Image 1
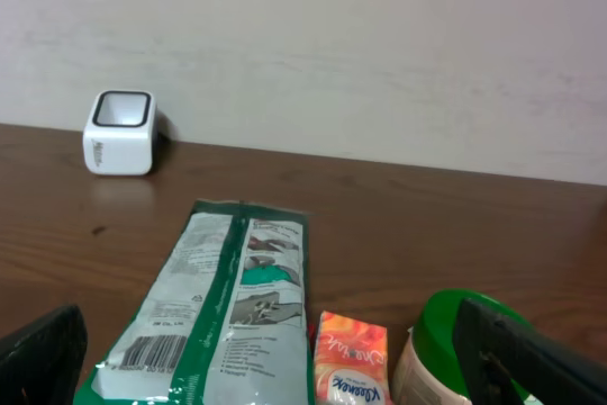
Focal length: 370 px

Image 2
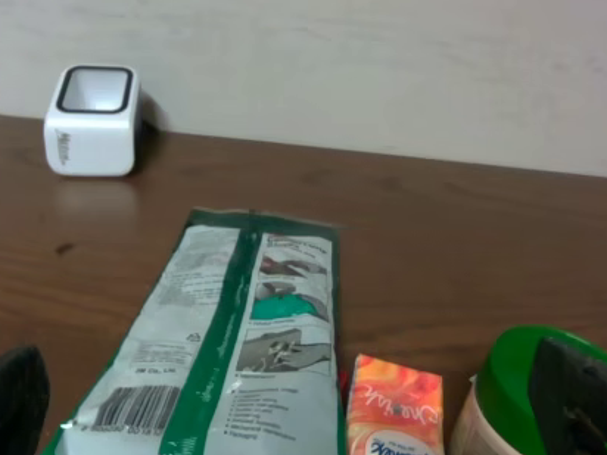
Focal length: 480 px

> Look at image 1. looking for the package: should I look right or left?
left
